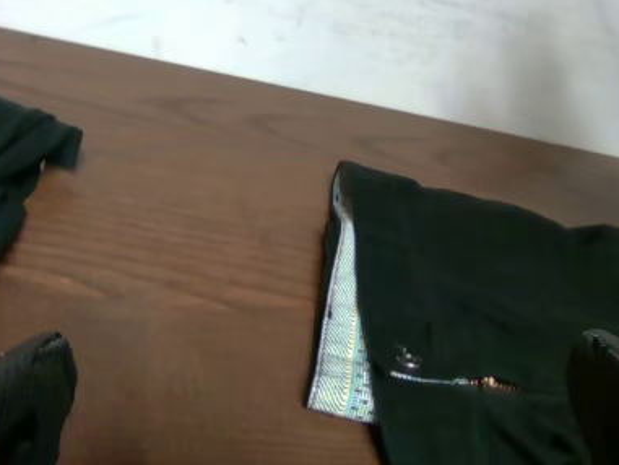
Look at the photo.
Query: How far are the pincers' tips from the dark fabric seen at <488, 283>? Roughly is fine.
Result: 0.31 meters.
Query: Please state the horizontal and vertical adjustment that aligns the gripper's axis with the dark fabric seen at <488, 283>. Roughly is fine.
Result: Right: 0.12 meters, then down: 0.17 meters.
